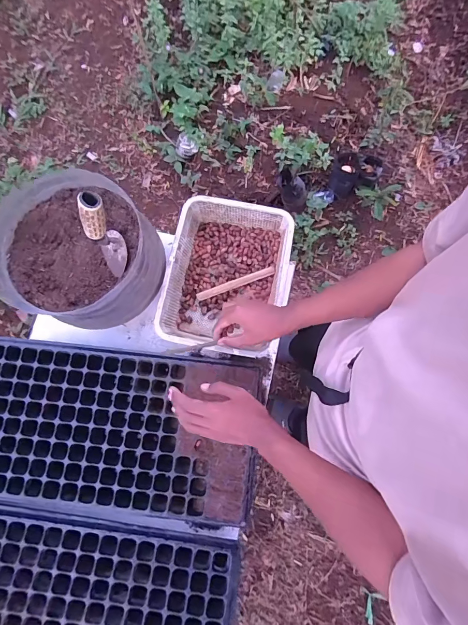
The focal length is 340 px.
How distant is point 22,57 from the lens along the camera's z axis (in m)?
1.649

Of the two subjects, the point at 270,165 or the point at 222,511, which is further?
the point at 270,165

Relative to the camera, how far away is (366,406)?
329mm

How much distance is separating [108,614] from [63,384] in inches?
14.88

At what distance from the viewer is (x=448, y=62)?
1631 mm

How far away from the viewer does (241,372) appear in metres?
0.640

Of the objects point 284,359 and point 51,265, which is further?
point 284,359

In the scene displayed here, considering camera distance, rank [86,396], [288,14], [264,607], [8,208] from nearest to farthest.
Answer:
[8,208], [86,396], [264,607], [288,14]

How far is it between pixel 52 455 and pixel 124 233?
0.412 meters

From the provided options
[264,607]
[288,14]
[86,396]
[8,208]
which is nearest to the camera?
[8,208]

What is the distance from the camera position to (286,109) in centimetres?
144.3

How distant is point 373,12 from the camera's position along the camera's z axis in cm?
147.3

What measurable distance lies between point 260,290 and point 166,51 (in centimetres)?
140.3

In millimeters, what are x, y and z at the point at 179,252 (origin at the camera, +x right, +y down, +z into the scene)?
(-105, -117, 654)

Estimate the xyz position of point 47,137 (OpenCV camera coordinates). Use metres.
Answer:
(-0.880, -0.832, 1.594)

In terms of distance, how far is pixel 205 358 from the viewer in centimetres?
66.4

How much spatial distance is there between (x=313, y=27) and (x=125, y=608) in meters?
2.060

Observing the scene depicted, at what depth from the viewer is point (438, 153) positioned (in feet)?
4.979

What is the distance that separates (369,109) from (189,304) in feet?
4.625

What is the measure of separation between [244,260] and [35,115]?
159.0cm

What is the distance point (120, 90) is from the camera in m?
1.641

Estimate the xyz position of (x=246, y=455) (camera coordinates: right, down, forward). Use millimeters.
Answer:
(24, 252, 615)

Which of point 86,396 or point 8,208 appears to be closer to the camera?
point 8,208
